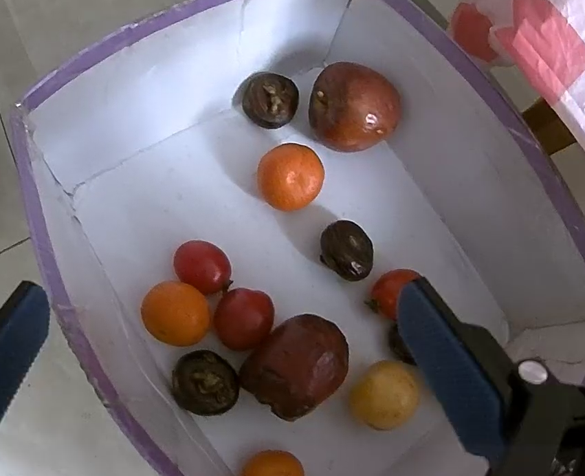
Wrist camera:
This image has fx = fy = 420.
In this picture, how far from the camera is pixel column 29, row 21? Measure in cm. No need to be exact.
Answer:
80
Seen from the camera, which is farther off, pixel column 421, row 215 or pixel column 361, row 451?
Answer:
pixel column 421, row 215
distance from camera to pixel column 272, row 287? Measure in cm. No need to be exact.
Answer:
30
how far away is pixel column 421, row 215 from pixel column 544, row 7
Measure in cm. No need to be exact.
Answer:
20
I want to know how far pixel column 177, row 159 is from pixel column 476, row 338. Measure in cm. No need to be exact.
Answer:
26
